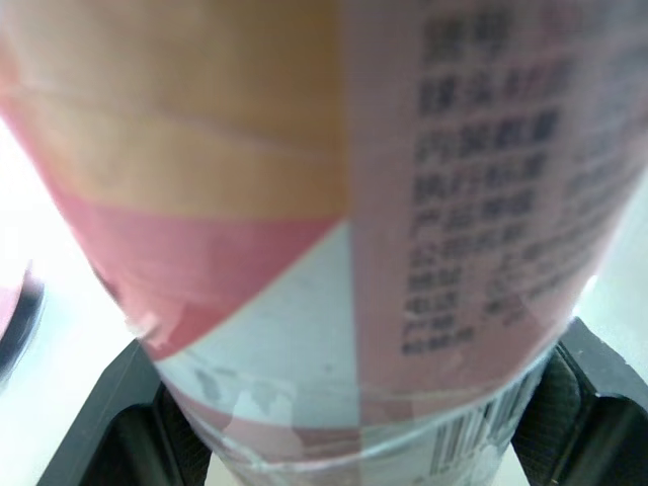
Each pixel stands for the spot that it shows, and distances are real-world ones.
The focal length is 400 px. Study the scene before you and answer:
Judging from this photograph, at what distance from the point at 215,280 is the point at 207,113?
22 millimetres

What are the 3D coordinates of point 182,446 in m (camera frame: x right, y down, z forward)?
(-0.025, 0.035, 0.068)

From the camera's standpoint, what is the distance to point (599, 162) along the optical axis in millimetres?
74

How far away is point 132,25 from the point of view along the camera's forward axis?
44 mm

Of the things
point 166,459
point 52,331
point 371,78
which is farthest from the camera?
point 52,331

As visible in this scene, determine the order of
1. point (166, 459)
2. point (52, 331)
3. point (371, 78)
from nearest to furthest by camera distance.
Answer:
point (371, 78), point (166, 459), point (52, 331)

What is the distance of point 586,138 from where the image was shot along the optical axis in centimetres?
6.5

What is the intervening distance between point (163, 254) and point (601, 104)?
0.232ft

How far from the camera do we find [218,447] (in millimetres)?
67

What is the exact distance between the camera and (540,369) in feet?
0.220

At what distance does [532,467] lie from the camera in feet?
0.225

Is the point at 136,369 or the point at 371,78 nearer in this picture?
the point at 371,78

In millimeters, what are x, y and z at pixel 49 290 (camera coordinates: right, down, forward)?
(-110, 19, 156)

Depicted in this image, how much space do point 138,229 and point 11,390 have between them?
0.421ft

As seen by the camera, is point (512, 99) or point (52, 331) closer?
point (512, 99)

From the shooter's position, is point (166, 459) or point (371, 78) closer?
point (371, 78)

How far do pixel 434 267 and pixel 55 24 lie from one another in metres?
0.056

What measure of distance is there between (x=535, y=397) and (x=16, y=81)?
0.303 ft

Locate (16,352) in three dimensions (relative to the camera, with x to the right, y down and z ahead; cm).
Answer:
(-11.4, 4.1, 14.5)

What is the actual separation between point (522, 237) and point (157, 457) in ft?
0.228

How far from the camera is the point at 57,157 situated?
5.7 cm

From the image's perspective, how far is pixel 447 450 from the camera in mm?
62

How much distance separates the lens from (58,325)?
147mm
